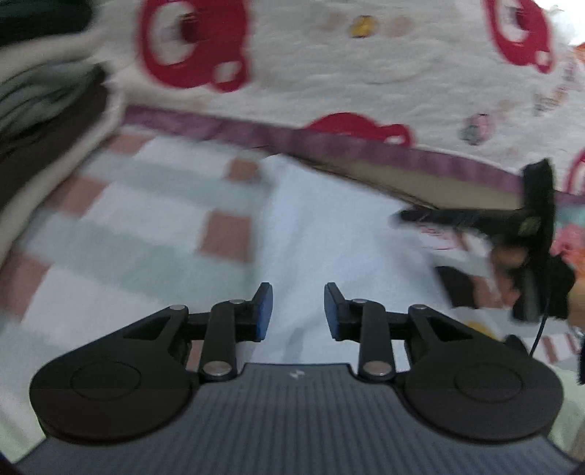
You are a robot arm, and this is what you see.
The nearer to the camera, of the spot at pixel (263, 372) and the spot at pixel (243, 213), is the spot at pixel (263, 372).
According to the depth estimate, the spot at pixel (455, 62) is 384 millimetres from the camera.
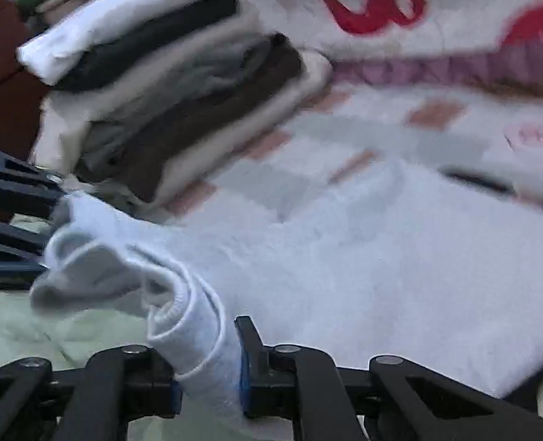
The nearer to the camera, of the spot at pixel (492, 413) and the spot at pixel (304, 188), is the spot at pixel (492, 413).
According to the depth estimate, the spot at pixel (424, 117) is 538 millimetres from the camera.
